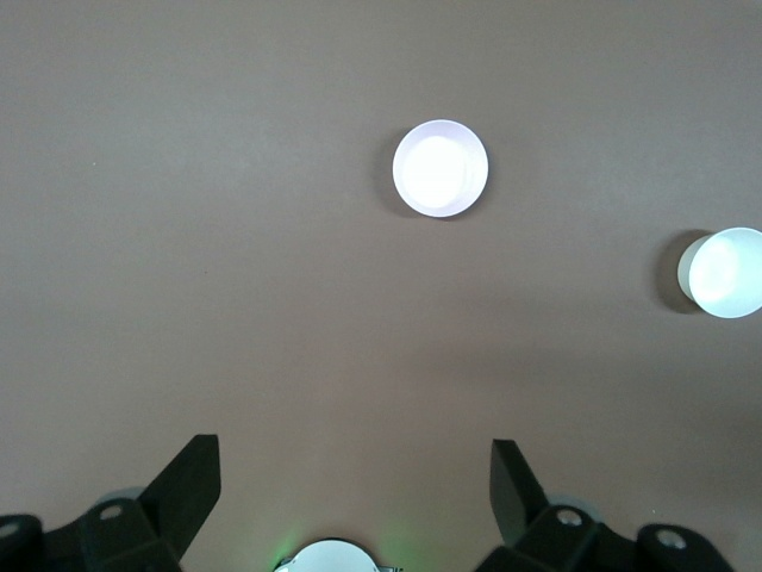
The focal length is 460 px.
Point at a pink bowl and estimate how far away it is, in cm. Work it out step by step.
Pixel: (441, 168)
Endpoints: (406, 202), (475, 134)
Apparent size = √((475 − 406)² + (202 − 134)²) = 97 px
Real size ≈ 12.6 cm
Depth = focal length × real size ÷ apparent size = 460 × 12.6 ÷ 97 = 59.8 cm
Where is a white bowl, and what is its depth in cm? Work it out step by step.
Pixel: (724, 273)
Endpoints: (719, 232), (719, 317)
Apparent size = 317 − 232 = 85 px
Real size ≈ 11.4 cm
Depth = focal length × real size ÷ apparent size = 460 × 11.4 ÷ 85 = 61.7 cm
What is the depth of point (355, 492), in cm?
70.9
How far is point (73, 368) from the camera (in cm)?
67.8
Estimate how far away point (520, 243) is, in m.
0.643
